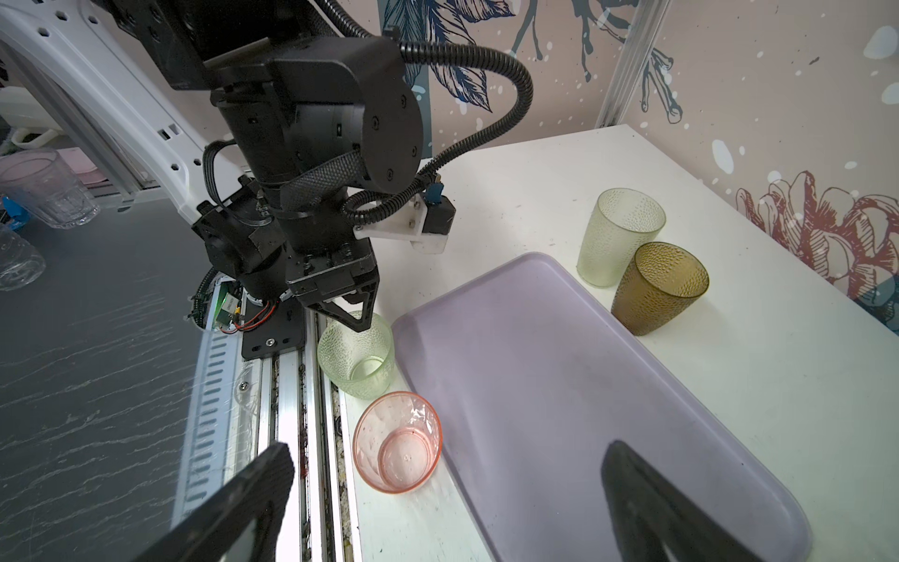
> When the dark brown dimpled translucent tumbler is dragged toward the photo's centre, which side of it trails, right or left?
right
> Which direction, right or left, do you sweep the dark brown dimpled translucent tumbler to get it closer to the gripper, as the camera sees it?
left
